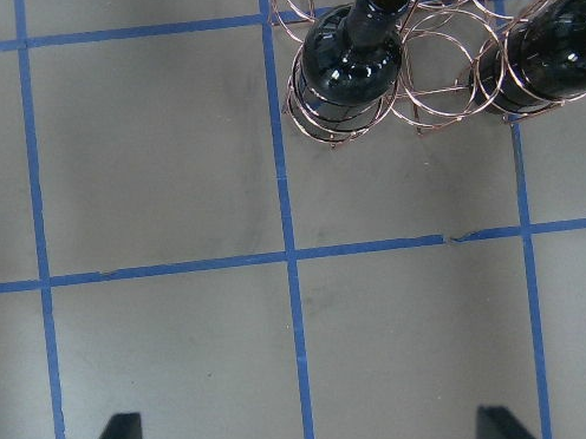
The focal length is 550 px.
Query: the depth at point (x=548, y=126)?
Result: 22.0 in
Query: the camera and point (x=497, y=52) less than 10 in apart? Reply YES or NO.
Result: NO
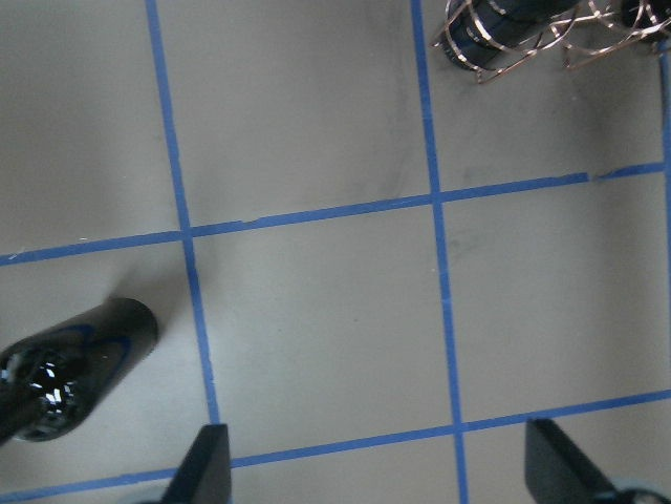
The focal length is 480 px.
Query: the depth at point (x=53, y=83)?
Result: 17.4 in
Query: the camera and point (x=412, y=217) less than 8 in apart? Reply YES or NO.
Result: NO
